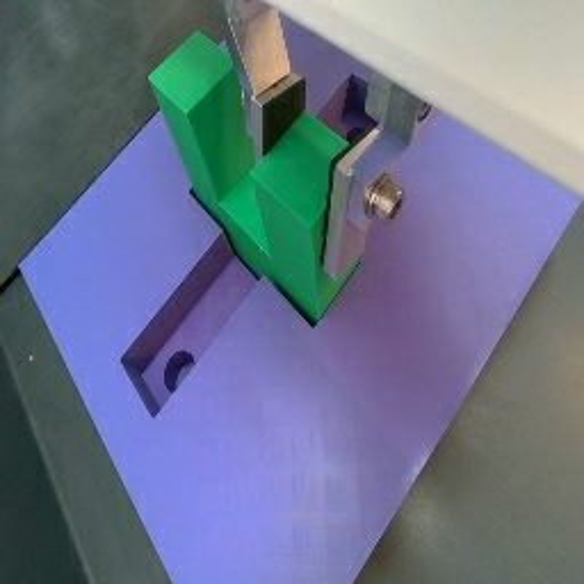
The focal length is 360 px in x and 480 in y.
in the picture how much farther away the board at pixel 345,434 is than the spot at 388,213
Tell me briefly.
Close to 4.1 centimeters.
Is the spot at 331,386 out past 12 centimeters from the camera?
yes
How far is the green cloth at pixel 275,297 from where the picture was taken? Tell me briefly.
I can't find the green cloth in this picture.
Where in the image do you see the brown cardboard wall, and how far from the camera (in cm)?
I don't see the brown cardboard wall anywhere in the frame.
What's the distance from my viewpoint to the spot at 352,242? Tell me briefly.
Depth: 13.2 centimeters.
